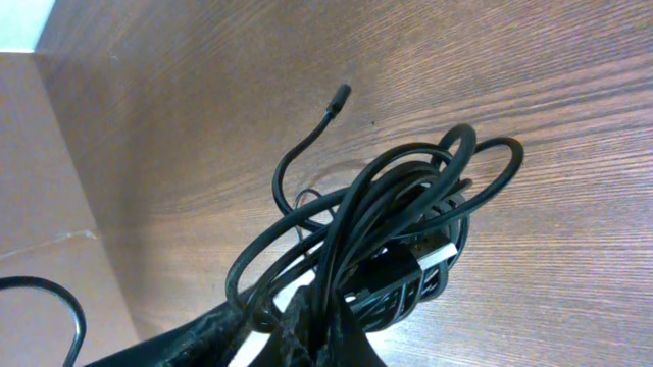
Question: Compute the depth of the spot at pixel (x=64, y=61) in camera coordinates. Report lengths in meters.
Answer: About 0.633 m

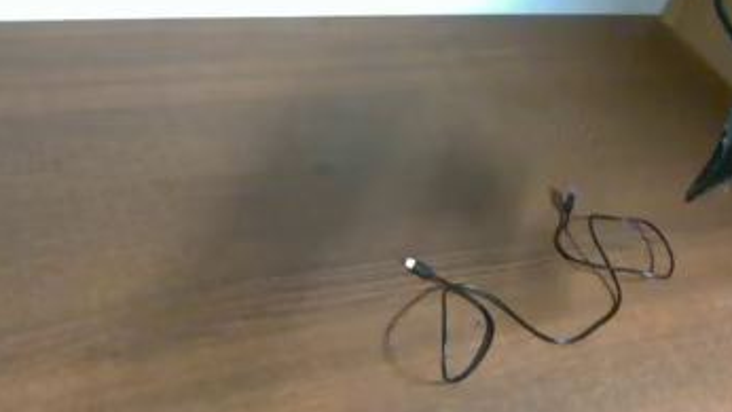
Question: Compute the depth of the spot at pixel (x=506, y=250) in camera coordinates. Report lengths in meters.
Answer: About 0.676 m

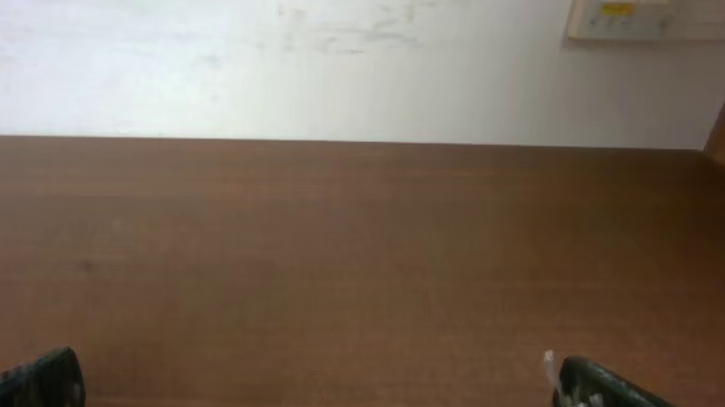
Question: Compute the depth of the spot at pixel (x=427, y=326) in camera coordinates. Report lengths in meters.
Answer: About 0.353 m

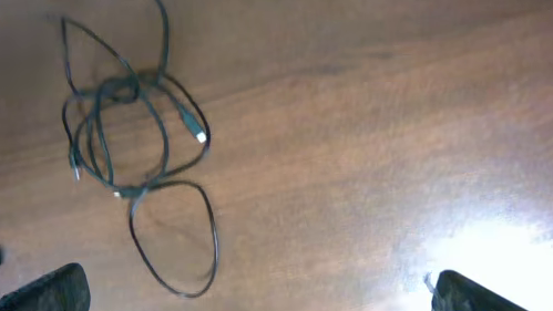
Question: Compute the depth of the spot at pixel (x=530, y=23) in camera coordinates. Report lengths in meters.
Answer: About 0.337 m

